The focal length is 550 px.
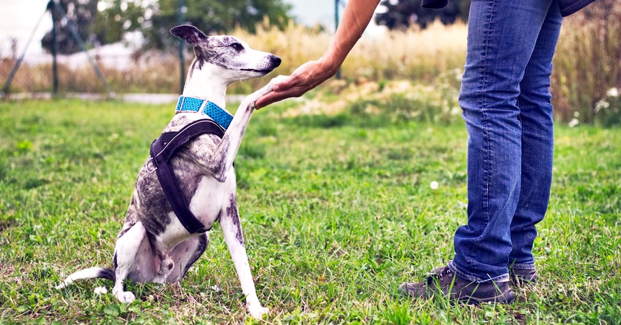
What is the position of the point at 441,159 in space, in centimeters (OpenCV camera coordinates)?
(121, -3, 512)

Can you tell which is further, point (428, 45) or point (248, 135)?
point (428, 45)

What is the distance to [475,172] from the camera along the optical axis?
2023 mm

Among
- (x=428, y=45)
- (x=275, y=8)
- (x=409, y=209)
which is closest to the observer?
(x=409, y=209)

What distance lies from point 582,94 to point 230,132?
6514 millimetres

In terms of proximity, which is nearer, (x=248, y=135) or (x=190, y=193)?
(x=190, y=193)

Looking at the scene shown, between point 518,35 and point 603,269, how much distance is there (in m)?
1.13

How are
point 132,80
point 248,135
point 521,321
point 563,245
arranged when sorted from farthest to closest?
1. point 132,80
2. point 248,135
3. point 563,245
4. point 521,321

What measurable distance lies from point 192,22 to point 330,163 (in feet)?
61.7

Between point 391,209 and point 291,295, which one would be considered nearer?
point 291,295

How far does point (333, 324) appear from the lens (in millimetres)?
1960

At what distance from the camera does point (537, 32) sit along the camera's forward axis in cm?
198

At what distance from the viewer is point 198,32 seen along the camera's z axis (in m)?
2.27

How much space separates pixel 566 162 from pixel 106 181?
3827 millimetres

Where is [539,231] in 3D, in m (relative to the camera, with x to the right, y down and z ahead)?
(1.21, 0.36, 2.91)

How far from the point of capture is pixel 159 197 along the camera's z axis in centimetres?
218

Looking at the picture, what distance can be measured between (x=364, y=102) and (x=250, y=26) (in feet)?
56.4

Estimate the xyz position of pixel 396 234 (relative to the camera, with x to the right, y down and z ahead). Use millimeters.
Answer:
(449, 376, 2875)

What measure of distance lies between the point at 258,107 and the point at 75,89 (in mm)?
12222

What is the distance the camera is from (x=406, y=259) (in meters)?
2.55

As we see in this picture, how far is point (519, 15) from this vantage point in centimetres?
189

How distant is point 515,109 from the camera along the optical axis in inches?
80.1

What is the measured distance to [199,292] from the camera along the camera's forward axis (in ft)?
7.47
